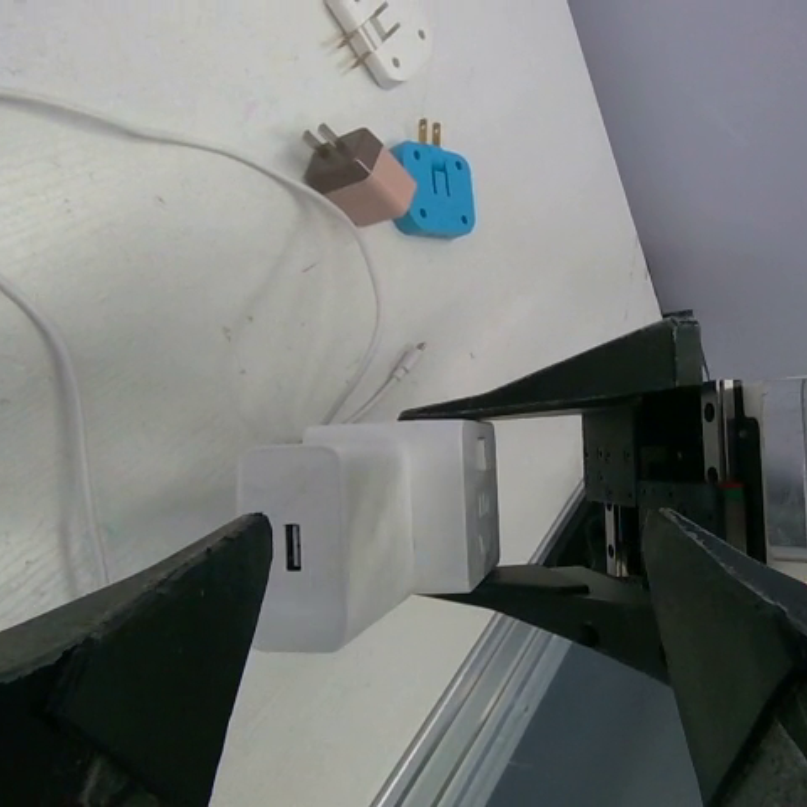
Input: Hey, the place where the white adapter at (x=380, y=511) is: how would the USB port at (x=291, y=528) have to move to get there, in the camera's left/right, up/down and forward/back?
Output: 0.7 inches to the right, 0.0 inches up, 1.0 inches forward
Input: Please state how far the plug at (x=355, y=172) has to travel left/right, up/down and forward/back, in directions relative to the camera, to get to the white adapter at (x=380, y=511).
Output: 1.5 inches to the right, 6.0 inches down, 5.7 inches back
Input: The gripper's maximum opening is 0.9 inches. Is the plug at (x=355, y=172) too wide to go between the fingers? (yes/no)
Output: Yes
